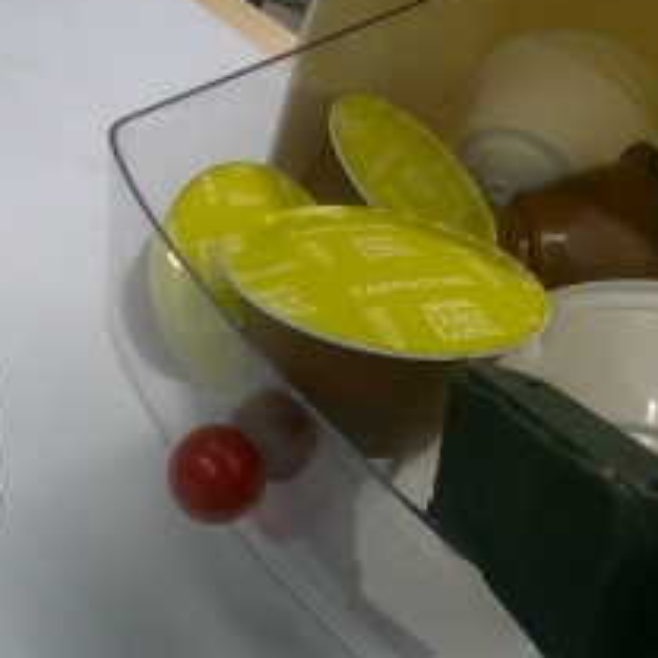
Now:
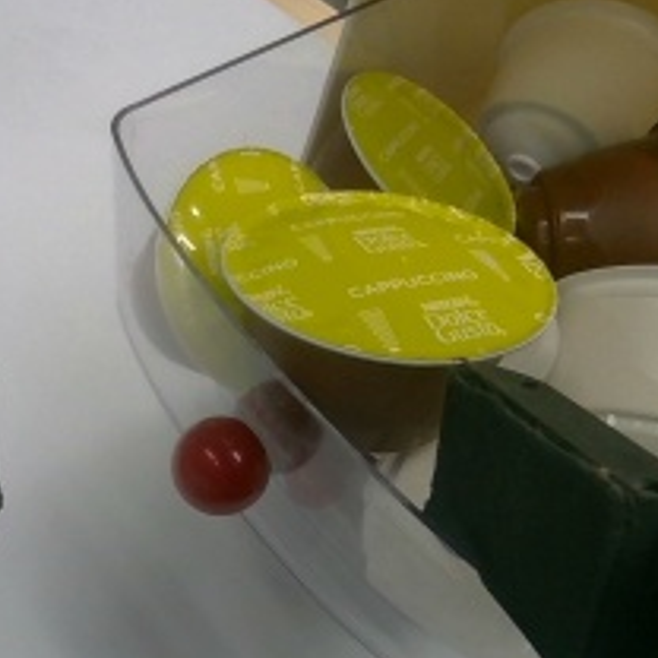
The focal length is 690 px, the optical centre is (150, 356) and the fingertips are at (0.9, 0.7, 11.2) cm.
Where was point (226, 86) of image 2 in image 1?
[213, 104]
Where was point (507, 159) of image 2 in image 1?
[486, 183]
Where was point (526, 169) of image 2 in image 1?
[504, 192]
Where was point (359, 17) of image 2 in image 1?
[335, 44]
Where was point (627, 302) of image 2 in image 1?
[607, 315]
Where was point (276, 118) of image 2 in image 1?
[258, 139]
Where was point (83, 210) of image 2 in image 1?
[53, 237]
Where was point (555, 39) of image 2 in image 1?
[529, 69]
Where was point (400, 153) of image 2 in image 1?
[386, 171]
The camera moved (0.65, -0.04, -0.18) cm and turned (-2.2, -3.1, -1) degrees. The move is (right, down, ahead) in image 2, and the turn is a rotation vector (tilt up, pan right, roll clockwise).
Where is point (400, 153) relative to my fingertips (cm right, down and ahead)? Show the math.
In image 1: (386, 171)
Lens distortion: small
With the camera's turn undone = (386, 171) rotated by (2.2, 3.1, 1) degrees = (435, 143)
Shift in x = 435 - 400 = 35 px
Pixels from centre = 435 - 150 = 285 px
Depth = (focal length * move right - pixels from centre * move ahead) / shift = (690 * 0.65 - 285 * (-0.18)) / 35 = (448.5 - (-51.3)) / 35 = 499.8 / 35 = 14.3 cm
Right of the camera = (x - centre x) * depth / focal length = (400 - 150) * 14.3 / 690 = 5.2 cm
Down from the camera = (y - centre y) * depth / focal length = (153 - 356) * 14.3 / 690 = -4.2 cm
Offset = (right, down, depth) - fingertips = (5.2, -4.2, 14.3) - (0.9, 0.7, 11.2) = (4.3, -4.9, 3.1) cm
Is that point where the fingertips would close? no
